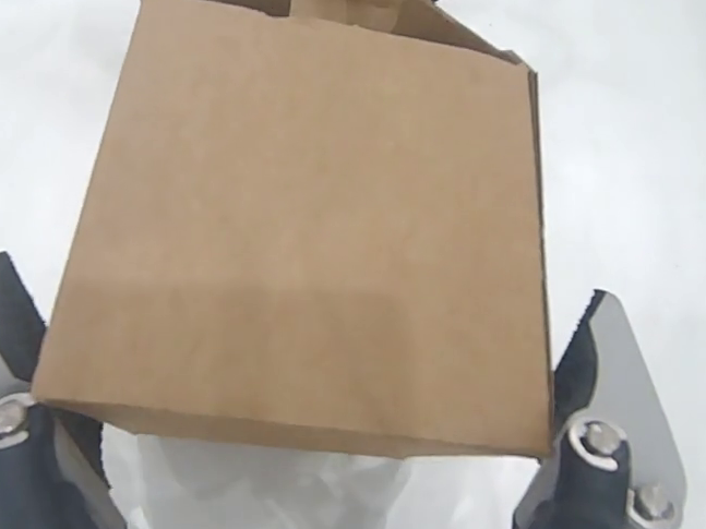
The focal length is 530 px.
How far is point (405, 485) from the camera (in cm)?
15.5
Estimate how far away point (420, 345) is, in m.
0.085
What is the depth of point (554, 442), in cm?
8.6
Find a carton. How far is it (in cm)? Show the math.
Pixel: (313, 231)
Edges: (94, 166), (542, 207)
Apparent span = √((542 - 94)² + (207 - 166)²) = 450 px
Real span ≈ 8.3 cm
Depth = focal length × real span / apparent span = 530 × 8.3 / 450 = 9.8 cm
